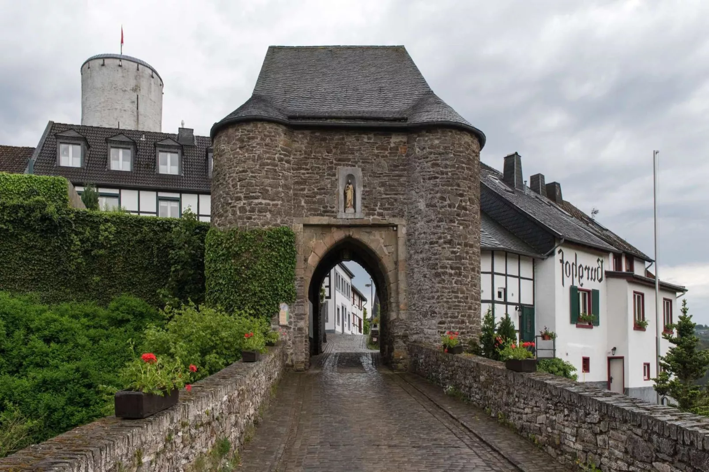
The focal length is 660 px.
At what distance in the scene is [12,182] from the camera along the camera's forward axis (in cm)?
1719

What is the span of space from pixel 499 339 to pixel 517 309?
765 centimetres

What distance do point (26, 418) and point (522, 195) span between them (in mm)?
20744

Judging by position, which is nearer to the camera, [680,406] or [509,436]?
[509,436]

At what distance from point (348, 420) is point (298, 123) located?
9.18m

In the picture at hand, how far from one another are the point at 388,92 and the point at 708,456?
49.5ft

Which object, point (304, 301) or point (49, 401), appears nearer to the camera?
point (49, 401)

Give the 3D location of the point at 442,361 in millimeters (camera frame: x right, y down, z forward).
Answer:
(1710, 2447, 12797)

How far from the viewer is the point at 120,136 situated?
91.2 ft

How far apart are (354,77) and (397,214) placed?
478 cm

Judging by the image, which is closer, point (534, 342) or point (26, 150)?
point (534, 342)

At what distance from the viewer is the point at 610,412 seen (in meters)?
5.94

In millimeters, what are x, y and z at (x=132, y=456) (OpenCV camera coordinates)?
(-1410, 1398, 4180)

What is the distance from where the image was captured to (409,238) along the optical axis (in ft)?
54.7

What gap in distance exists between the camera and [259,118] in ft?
52.9

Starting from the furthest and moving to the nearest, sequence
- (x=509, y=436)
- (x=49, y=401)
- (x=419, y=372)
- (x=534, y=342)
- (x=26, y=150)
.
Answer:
(x=26, y=150), (x=534, y=342), (x=419, y=372), (x=49, y=401), (x=509, y=436)

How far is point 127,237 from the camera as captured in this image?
18.3 metres

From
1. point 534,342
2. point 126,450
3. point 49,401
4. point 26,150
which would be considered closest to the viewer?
point 126,450

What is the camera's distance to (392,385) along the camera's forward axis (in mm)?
13367

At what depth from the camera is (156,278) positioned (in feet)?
60.3

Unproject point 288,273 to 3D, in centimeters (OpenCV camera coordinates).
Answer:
(-161, 92, 1609)

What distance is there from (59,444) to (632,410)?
176 inches

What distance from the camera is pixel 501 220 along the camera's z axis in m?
24.2
